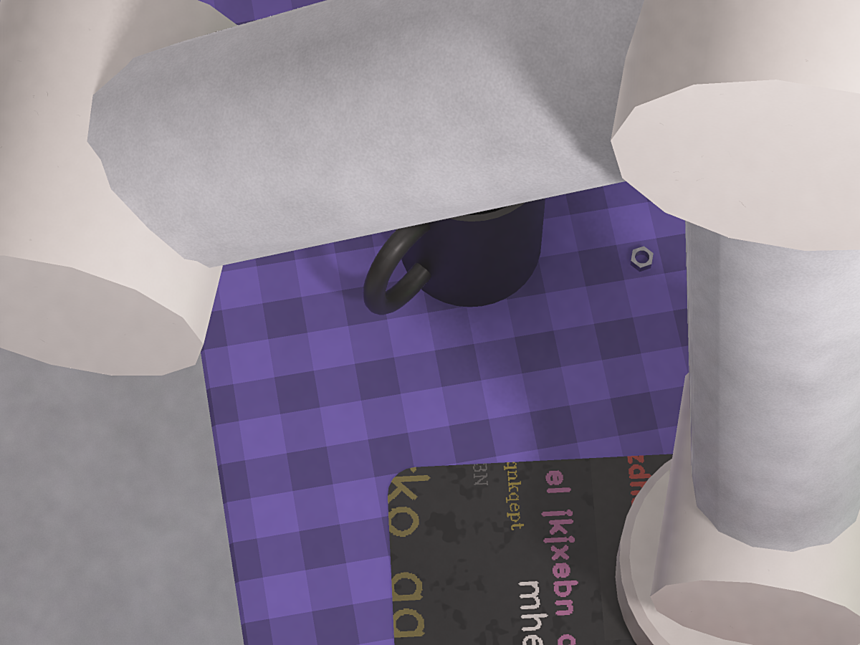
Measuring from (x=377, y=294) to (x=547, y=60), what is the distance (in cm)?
43.6

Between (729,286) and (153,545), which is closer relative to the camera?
(729,286)

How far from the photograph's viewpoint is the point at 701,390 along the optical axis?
2.481 ft

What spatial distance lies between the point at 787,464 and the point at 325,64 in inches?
9.75

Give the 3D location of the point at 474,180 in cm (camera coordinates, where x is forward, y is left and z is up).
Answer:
(59.6, -1.1, 3.7)

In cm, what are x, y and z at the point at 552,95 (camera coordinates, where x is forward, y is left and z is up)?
(56.7, -3.0, 5.6)

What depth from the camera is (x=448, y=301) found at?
3.466 ft

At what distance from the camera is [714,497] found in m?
0.834

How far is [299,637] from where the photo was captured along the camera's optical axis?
100.0 cm

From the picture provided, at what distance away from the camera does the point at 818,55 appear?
505 millimetres

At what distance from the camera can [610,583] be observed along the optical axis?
39.65 inches

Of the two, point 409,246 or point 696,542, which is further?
point 409,246

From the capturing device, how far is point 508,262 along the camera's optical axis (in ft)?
3.354

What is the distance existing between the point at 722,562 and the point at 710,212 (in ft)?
1.026

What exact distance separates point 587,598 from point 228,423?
0.591 feet

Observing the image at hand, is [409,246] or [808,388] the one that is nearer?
[808,388]

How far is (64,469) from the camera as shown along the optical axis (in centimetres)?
180.5
